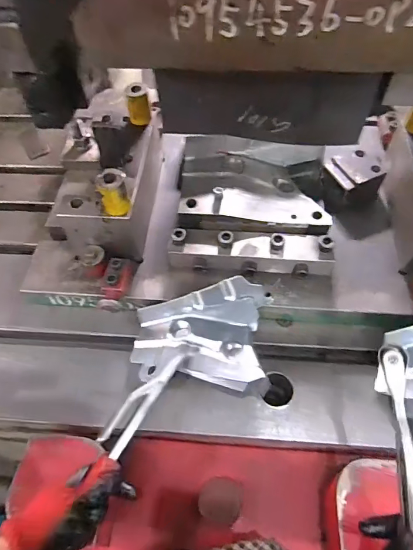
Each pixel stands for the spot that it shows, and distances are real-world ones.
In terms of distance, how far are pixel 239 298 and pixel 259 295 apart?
0.099 feet

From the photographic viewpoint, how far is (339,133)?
0.454 metres

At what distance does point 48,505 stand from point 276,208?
501 mm

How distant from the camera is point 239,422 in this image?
0.569 meters

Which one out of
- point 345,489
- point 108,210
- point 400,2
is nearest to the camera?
point 400,2

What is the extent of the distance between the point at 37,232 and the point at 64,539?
517mm

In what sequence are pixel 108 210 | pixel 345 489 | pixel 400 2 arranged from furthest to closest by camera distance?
pixel 108 210 > pixel 345 489 > pixel 400 2

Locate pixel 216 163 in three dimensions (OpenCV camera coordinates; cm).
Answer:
(1.7, -18.2, 64.9)

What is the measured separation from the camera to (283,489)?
1.827ft

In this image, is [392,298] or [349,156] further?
[349,156]

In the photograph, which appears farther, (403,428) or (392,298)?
(392,298)

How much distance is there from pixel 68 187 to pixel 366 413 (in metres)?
0.641

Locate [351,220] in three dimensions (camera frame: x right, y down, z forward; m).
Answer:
(0.247, -0.093, 0.676)

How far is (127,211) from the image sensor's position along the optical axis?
1.865 ft

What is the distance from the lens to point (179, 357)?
53.8 cm

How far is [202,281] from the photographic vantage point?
608 mm

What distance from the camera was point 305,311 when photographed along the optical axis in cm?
60.3

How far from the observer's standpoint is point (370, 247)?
2.148ft

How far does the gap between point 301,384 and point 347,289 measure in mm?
164

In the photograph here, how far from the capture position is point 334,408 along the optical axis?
21.89 inches

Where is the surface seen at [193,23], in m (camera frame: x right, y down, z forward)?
(-0.010, -0.208, 0.328)

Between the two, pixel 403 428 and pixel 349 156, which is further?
pixel 349 156

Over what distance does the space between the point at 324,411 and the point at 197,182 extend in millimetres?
398
